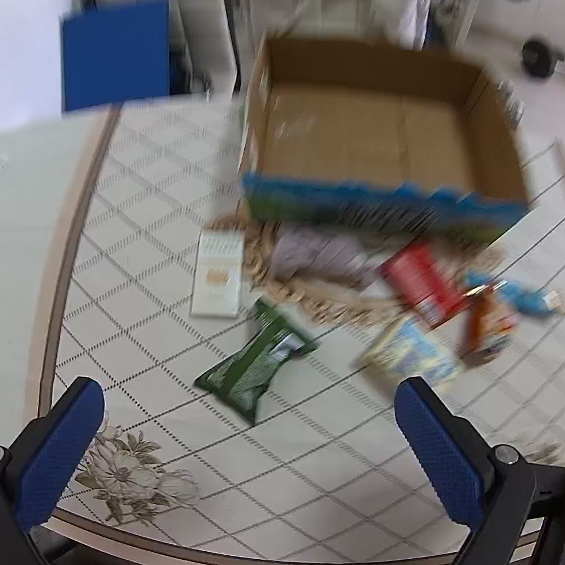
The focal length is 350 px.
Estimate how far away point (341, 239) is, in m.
0.38
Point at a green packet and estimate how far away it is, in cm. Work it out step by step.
Position in the image: (241, 378)
Endpoints: (225, 403), (288, 321)
Apparent size = √((288 − 225)² + (403 − 321)²) = 103 px
True size ≈ 11.0 cm
Depth = focal length × true size ÷ apparent size = 350 × 11.0 ÷ 103 = 37.4 cm
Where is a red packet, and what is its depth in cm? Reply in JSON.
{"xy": [413, 275], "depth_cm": 36.7}
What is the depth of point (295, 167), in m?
0.42
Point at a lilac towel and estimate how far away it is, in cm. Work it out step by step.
Position in the image: (333, 256)
Endpoints: (273, 251), (368, 261)
Apparent size = √((368 − 273)² + (261 − 251)²) = 96 px
True size ≈ 10.7 cm
Depth = focal length × true size ÷ apparent size = 350 × 10.7 ÷ 96 = 39.0 cm
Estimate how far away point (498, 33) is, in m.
1.36
